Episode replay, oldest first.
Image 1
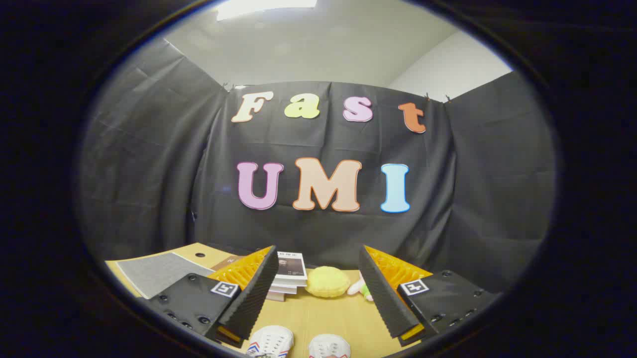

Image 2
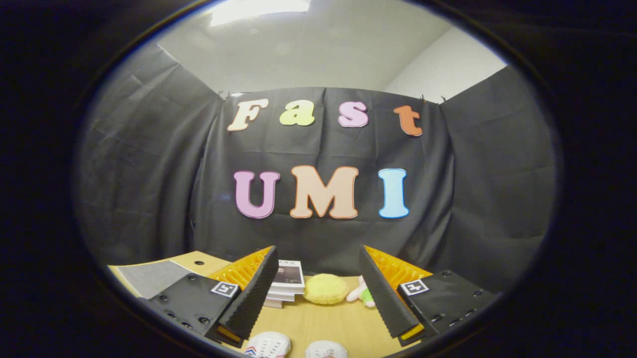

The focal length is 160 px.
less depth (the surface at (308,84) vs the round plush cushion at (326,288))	round plush cushion at (326,288)
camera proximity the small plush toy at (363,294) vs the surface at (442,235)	small plush toy at (363,294)
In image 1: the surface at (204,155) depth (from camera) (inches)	38
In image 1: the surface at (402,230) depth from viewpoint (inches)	32
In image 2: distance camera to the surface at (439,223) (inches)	31
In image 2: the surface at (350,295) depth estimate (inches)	18
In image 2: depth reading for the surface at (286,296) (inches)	16
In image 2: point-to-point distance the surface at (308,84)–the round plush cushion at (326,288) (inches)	110
